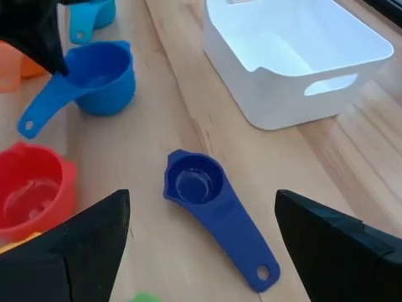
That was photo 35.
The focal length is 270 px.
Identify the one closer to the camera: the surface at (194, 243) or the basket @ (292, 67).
That would be the surface at (194, 243).
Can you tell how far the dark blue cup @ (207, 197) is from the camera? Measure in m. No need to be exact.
The camera is 0.25 metres from the dark blue cup @ (207, 197).
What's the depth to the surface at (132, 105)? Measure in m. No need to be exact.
Approximately 0.32 metres.
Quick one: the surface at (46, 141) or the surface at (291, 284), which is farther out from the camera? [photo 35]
The surface at (46, 141), it's more distant.
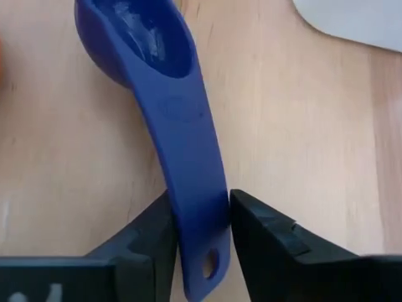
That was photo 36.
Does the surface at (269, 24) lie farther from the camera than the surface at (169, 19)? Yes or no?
Yes.
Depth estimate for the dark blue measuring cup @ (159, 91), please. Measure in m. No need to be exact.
Close to 0.08 metres.
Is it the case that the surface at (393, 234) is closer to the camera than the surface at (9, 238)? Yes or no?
No.
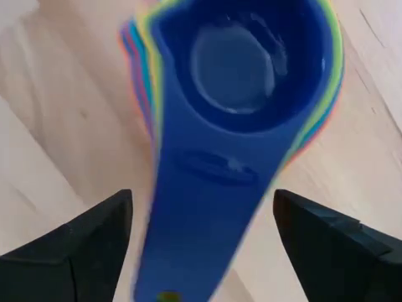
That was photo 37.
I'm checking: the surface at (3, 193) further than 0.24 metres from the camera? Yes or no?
No.
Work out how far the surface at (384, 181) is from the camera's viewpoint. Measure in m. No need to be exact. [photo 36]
I'd say 0.14 metres.
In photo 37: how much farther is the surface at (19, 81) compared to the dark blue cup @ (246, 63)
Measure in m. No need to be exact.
Around 0.05 metres deeper.
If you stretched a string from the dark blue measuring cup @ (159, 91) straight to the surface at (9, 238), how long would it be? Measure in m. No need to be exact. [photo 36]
Estimated: 0.08 metres.
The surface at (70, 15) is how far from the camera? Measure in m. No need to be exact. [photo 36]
It's about 0.12 metres away.
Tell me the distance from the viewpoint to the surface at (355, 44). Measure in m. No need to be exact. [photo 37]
Around 0.17 metres.
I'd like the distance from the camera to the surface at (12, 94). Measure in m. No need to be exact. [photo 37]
About 0.15 metres.
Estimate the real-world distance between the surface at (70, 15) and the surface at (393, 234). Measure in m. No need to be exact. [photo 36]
I'd say 0.19 metres.
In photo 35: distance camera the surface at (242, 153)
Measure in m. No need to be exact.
0.29 metres.
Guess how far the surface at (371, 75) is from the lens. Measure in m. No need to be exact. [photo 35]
I'd estimate 0.29 metres.
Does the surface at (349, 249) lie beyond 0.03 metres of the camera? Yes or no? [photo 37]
Yes.
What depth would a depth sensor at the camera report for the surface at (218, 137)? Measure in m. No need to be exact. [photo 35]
0.30 metres, roughly.
